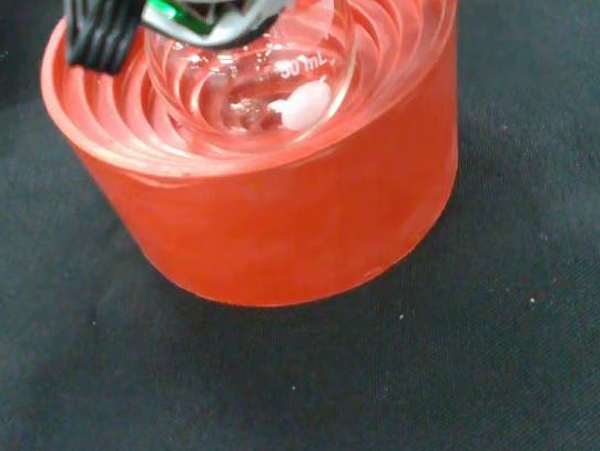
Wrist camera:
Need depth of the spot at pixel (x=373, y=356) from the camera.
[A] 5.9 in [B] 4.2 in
[A]

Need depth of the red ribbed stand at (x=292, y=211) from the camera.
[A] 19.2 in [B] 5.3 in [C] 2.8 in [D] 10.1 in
[B]

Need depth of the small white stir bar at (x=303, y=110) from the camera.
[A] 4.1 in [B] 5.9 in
[B]

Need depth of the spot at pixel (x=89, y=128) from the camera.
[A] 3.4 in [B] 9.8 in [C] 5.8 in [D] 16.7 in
[C]

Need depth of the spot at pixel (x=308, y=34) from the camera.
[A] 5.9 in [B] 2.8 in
[A]

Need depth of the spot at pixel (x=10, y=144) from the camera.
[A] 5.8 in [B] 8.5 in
[B]

